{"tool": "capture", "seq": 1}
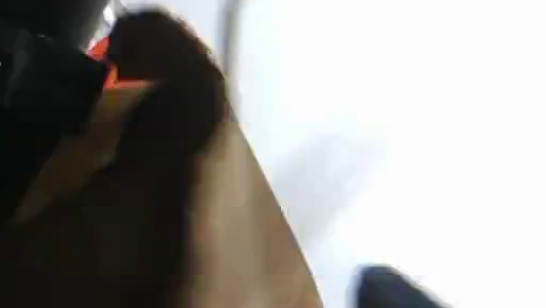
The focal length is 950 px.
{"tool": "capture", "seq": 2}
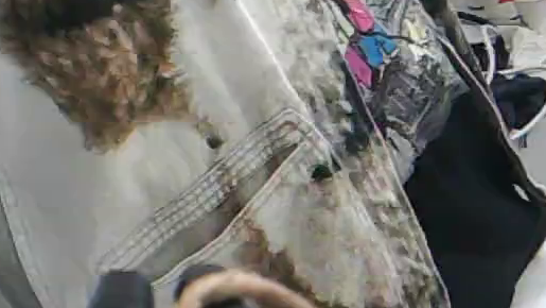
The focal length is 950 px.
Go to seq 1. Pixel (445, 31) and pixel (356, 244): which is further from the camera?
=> Pixel (445, 31)
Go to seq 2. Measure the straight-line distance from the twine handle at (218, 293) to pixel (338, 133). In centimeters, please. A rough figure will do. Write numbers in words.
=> Forty-eight centimetres
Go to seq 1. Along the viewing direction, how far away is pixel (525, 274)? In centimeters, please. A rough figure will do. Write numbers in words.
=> Forty-eight centimetres
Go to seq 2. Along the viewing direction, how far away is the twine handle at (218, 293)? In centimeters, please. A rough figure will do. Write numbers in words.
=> Eleven centimetres
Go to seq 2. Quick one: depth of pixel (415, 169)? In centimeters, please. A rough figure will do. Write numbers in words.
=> Sixty-nine centimetres
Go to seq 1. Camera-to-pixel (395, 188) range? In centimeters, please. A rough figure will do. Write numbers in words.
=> Fifty-four centimetres
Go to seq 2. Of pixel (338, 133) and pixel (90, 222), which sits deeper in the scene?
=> Pixel (338, 133)
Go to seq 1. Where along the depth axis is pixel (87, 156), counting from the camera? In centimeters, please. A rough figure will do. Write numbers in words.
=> Twenty-five centimetres
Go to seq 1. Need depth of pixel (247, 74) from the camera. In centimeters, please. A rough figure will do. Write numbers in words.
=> Sixty-three centimetres
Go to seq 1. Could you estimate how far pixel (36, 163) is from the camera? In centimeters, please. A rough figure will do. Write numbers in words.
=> Twenty-five centimetres
